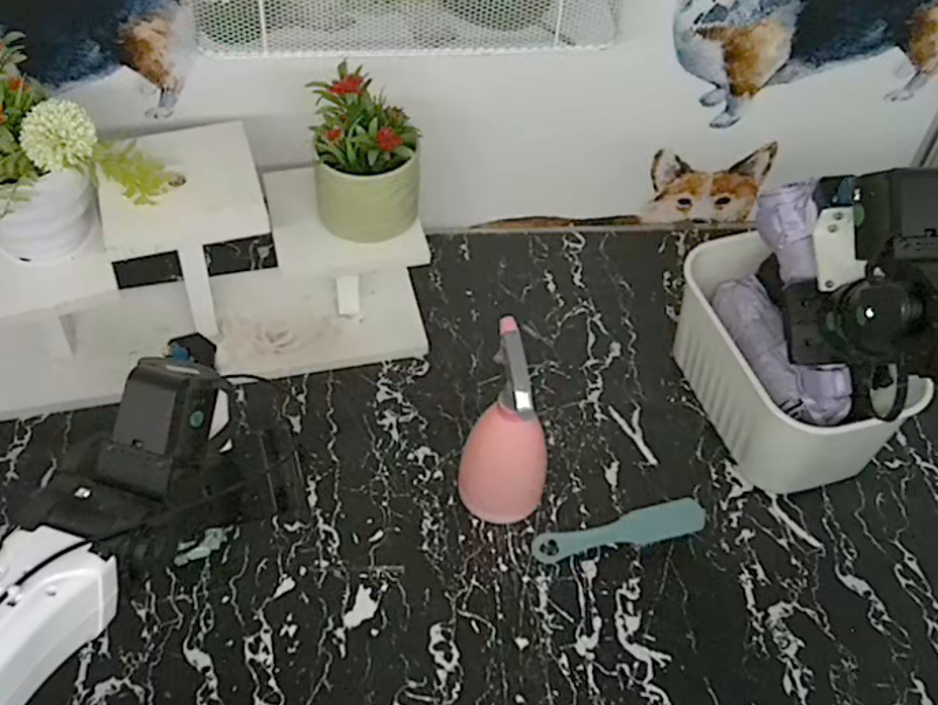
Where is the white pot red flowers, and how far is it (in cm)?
(29, 167), 89.8 cm
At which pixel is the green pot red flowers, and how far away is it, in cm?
(367, 151), 92.6 cm
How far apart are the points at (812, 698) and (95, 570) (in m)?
0.650
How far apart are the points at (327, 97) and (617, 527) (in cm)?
49.1
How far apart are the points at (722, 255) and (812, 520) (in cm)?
27.6
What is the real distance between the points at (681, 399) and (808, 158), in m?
0.365
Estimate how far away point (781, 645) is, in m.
0.917
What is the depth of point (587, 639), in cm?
91.8
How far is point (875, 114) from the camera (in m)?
1.157
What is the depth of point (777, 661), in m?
0.904
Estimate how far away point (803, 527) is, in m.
0.986
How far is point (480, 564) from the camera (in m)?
0.967
